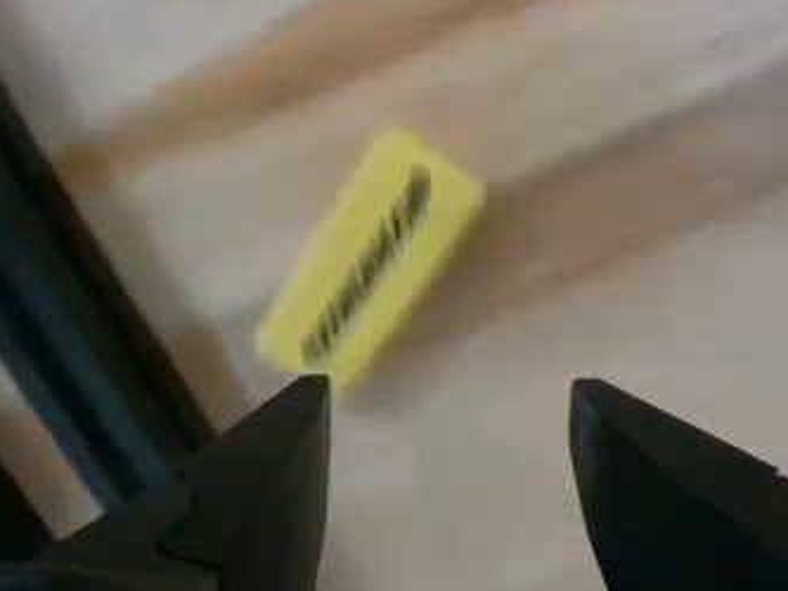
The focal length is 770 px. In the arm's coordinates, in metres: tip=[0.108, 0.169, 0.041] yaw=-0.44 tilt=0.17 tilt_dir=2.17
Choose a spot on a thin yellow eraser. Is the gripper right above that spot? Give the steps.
Thin yellow eraser: pixel (408, 206)
Where the gripper would land: (466, 307)
Error right in the picture: about -0.010 m
Error up in the picture: about 0.022 m
Picture right, in the arm's axes = (cos(yaw), sin(yaw)) = (cos(-0.44), sin(-0.44)) = (0.905, -0.426)
Picture up, in the arm's axes = (-sin(yaw), cos(yaw)) = (0.426, 0.905)
Move = error right * picture right + error up * picture up = -0.010 * (0.905, -0.426) + 0.022 * (0.426, 0.905) = (0.000, 0.024) m
New position = tip + move = (0.108, 0.169) + (0.000, 0.024) = (0.108, 0.193) m
Distance to move = sqrt(0.000^2 + 0.024^2) = 0.024 m
Lined up (within 0.02 m)? 0.024 >= 0.02, so no
